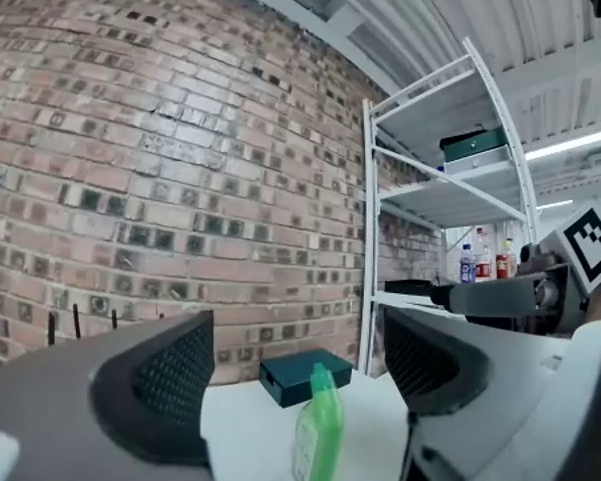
How far does the camera sit from pixel [249, 257]? Roughly is fine. Answer: 58 centimeters
Tell me how far into the scene pixel [264, 221] sits, measured from the camera. Roughly is fine. Answer: 61 centimeters
What's the 3D distance pixel [264, 221] to pixel [273, 209]? Roughly is fine. Answer: 5 centimeters
Camera distance of pixel [241, 127]? Roughly is fine. Answer: 57 centimeters
Between pixel [144, 313] and pixel [452, 167], which is at greater depth? Answer: pixel [452, 167]
